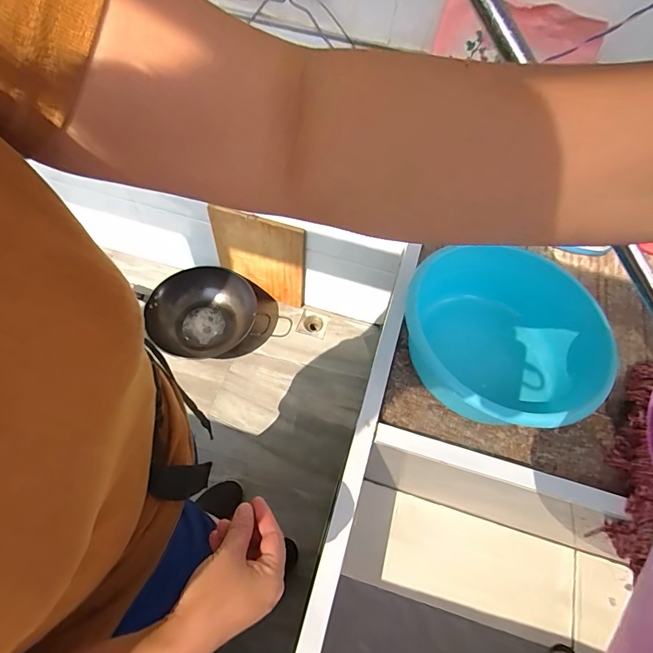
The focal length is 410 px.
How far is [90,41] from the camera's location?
156mm

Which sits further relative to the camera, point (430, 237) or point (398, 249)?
point (398, 249)

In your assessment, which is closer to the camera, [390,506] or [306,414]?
[390,506]

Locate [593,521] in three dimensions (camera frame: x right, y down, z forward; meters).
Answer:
(0.374, 0.273, 0.581)

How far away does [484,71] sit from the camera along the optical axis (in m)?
0.176

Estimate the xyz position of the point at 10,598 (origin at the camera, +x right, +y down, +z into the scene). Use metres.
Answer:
(-0.130, 0.112, 0.171)

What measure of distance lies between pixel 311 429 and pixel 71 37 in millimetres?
1225

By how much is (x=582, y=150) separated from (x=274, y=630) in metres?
1.213

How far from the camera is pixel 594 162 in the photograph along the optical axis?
0.150 m

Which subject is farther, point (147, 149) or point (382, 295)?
point (382, 295)

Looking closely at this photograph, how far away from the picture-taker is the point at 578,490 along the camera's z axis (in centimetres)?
54.2

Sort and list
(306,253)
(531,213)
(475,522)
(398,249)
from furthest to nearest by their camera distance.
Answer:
(306,253), (398,249), (475,522), (531,213)

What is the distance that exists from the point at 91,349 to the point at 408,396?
48.6 centimetres

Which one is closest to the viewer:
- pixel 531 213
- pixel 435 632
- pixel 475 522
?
pixel 531 213

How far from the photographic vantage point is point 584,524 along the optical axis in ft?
1.938

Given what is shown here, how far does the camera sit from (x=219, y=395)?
1331mm

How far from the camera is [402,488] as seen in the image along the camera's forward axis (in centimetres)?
72.8

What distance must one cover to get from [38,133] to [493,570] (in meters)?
0.834

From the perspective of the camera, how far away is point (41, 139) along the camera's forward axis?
0.619ft

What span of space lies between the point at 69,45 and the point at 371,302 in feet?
4.203

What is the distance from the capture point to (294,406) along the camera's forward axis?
1.342 m

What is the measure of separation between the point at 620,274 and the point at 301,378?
3.035ft

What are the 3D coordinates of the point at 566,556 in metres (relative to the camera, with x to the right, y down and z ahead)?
(0.419, 0.402, 0.724)
